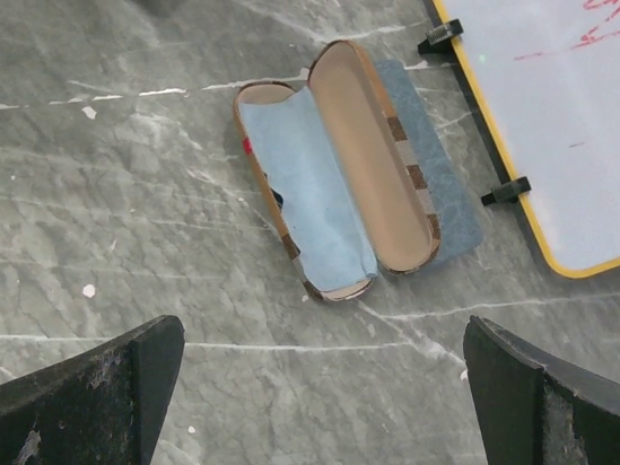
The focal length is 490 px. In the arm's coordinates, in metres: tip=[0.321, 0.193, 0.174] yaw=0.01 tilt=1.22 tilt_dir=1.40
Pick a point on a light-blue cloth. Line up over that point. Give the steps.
Light-blue cloth: pixel (291, 143)
Spot straight below the gripper: (210, 375)
Offset right in the image ≈ 0.037 m
Offset up in the image ≈ 0.153 m
Image right, in the arm's axes = (cos(yaw), sin(yaw)) = (cos(0.01), sin(0.01)) = (1.000, 0.010)
Image up, in the arm's axes = (-sin(yaw), cos(yaw)) = (-0.010, 1.000)
Move = offset right × image right + offset up × image up = 0.037 × (1.000, 0.010) + 0.153 × (-0.010, 1.000) = (0.035, 0.153) m
Goal = tip + move = (0.321, 0.193) + (0.035, 0.153) = (0.356, 0.346) m
Distance to move = √(0.035² + 0.153²) = 0.157 m
Lined up already (within 0.02 m)? 0.157 ≥ 0.02, so no
